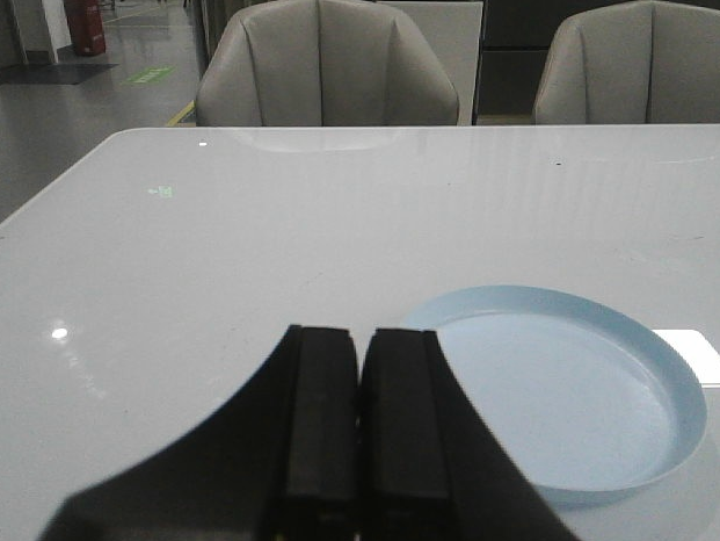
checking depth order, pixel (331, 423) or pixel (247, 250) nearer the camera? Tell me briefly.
Should be pixel (331, 423).
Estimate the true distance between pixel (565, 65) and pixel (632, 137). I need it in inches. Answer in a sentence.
It comes to 9.2 in.
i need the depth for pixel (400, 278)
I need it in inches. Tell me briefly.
19.0 in or so.
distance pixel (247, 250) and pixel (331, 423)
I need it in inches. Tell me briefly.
roughly 17.8 in
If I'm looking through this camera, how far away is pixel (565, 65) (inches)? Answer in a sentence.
I'd estimate 38.7 in.
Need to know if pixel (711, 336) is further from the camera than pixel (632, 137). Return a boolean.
false
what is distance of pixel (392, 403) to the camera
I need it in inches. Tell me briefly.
Close to 3.6 in.
